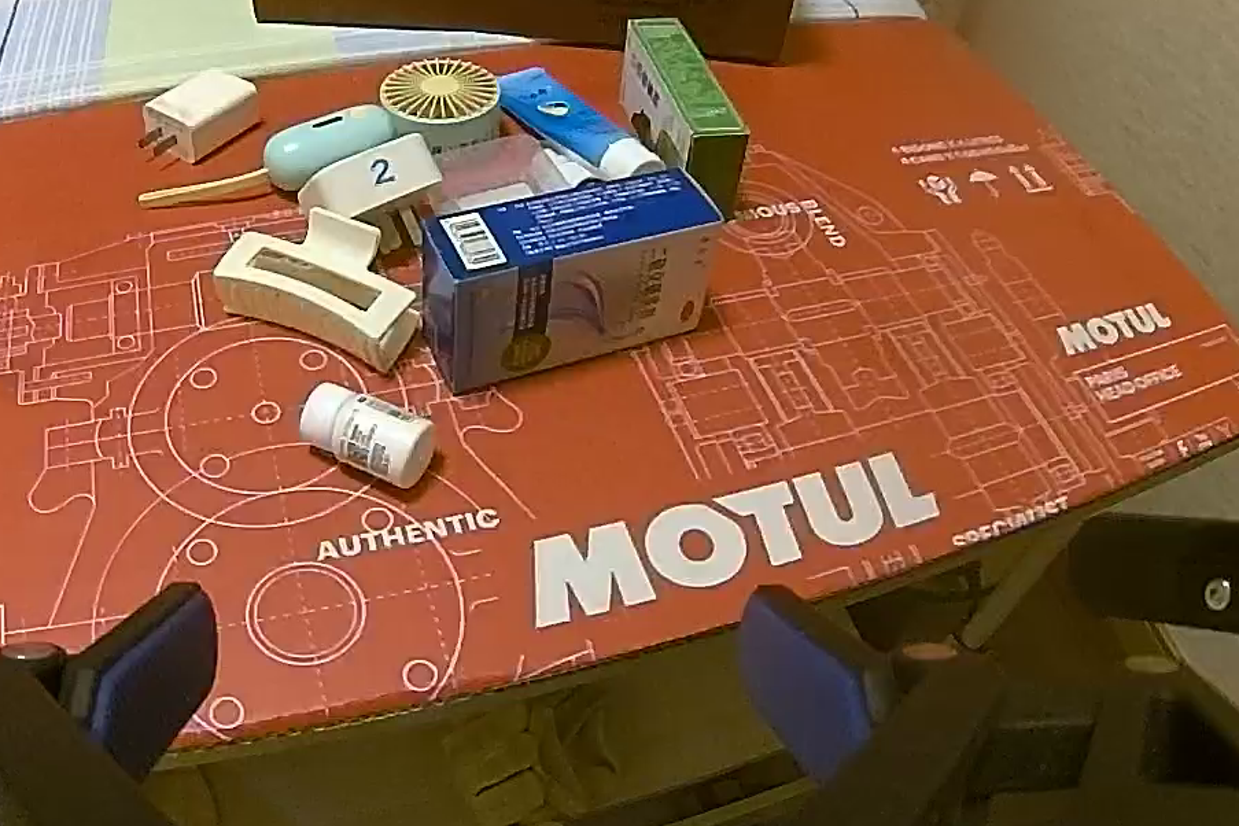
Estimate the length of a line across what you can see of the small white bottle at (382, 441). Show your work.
Real size ≈ 5.4 cm
Edge pixels: (301, 406), (431, 462)
Size in pixels = √((431 - 301)² + (462 - 406)²) = 142 px
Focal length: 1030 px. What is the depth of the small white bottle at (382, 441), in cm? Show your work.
Depth = focal length · real size / size in pixels = 1030 · 5.4 / 142 = 39.2 cm
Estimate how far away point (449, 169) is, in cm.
48.5
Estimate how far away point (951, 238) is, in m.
0.511
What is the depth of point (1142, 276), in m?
0.498
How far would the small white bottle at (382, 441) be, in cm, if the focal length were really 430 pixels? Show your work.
Depth = focal length · real size / size in pixels = 430 · 5.4 / 142 = 16.4 cm
